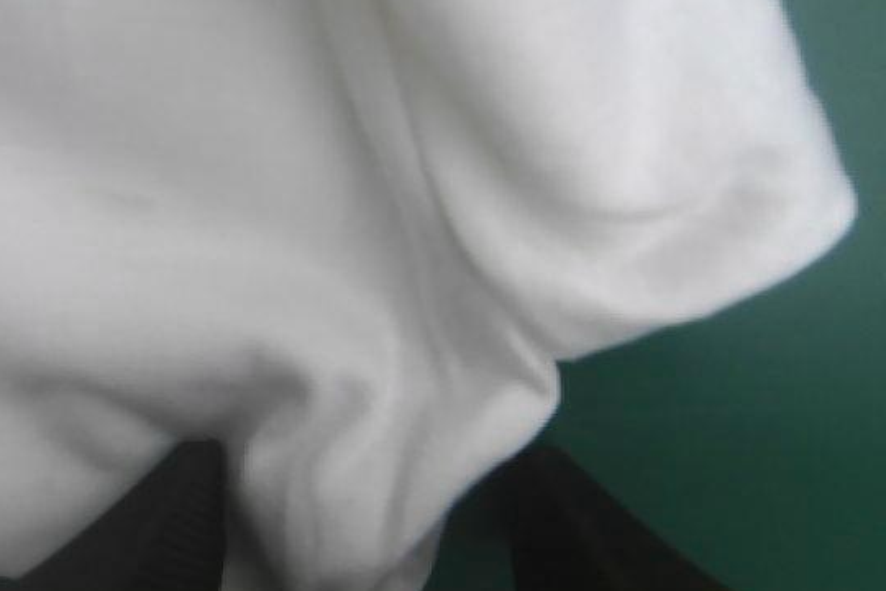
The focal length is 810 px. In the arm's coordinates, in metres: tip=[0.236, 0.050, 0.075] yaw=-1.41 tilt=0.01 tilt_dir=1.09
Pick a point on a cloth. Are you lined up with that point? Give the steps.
Cloth: pixel (297, 197)
Going straight down, the gripper lands at: (367, 500)
Error right in the image: about -0.011 m
Error up in the image: about 0.046 m
Image right, in the arm's axes = (cos(yaw), sin(yaw)) = (cos(-1.41), sin(-1.41)) = (0.160, -0.987)
Image up, in the arm's axes = (-sin(yaw), cos(yaw)) = (0.987, 0.160)
Move = error right * image right + error up * image up = -0.011 * (0.160, -0.987) + 0.046 * (0.987, 0.160) = (0.044, 0.018) m
Goal = tip + move = (0.236, 0.050) + (0.044, 0.018) = (0.280, 0.068) m
Distance to move = sqrt(0.044^2 + 0.018^2) = 0.048 m
Lined up (within 0.02 m)? 0.048 >= 0.02, so no
